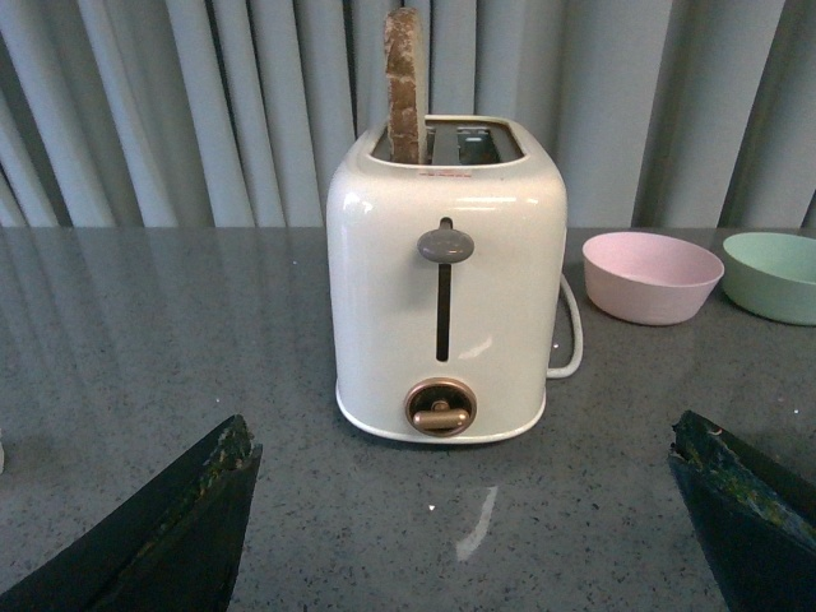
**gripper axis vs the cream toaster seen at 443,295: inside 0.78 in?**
No.

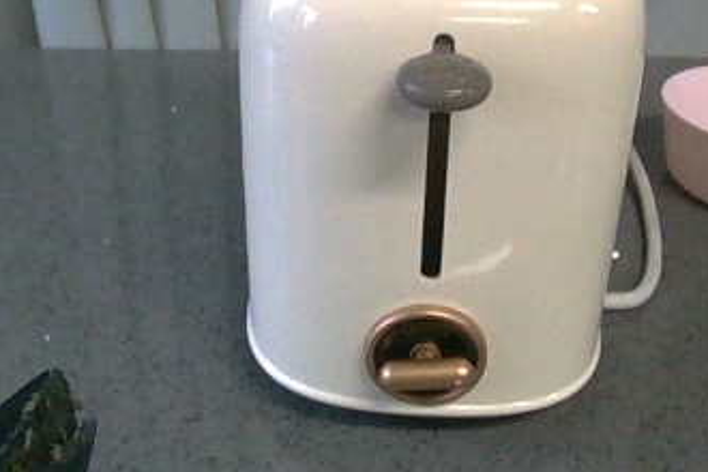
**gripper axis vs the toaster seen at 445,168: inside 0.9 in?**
No.

